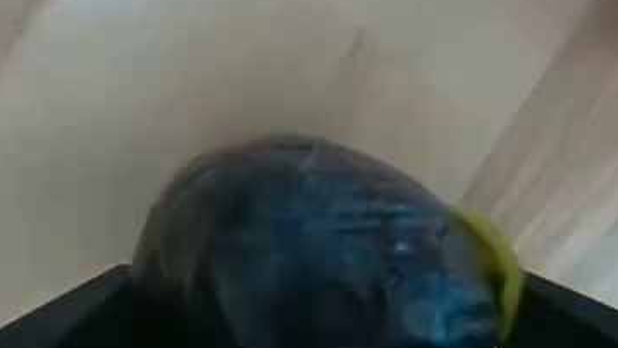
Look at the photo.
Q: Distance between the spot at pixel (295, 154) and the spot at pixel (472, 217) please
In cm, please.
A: 5.7
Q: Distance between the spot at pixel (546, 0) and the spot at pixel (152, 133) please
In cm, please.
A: 8.6
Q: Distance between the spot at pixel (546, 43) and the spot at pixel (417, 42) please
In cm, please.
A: 2.9
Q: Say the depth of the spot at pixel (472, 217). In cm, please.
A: 13.0
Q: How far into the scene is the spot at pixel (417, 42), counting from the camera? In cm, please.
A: 11.8
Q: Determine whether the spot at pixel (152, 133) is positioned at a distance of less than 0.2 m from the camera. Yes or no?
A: yes
